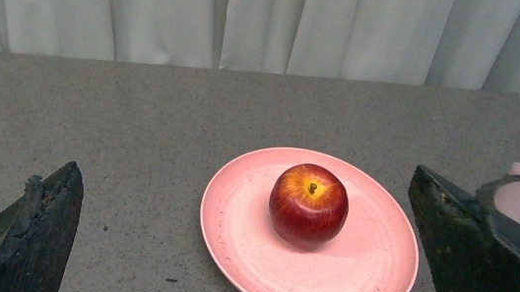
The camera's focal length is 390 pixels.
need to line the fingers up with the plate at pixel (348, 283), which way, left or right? right
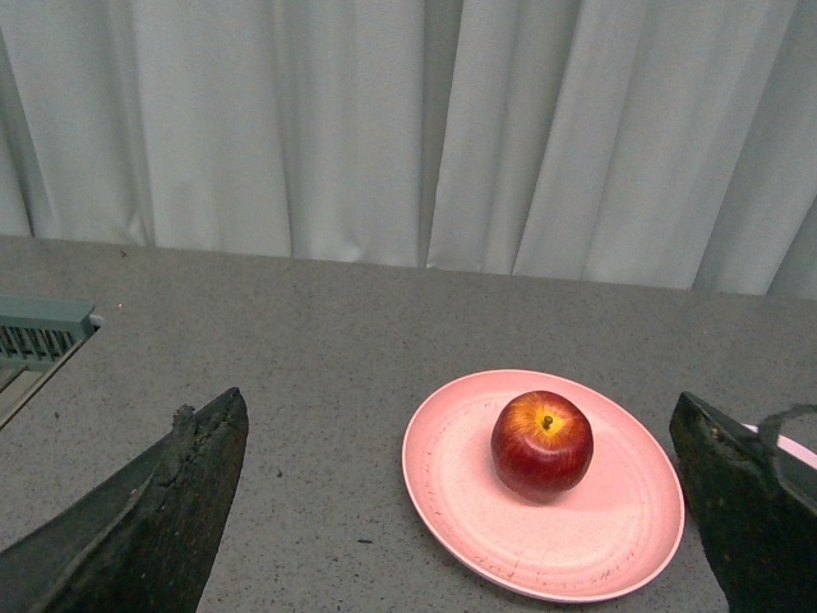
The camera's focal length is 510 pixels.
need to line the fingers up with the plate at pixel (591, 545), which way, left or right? right
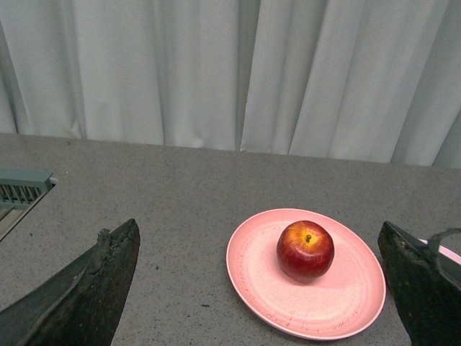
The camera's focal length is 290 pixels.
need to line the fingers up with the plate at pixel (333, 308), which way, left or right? right
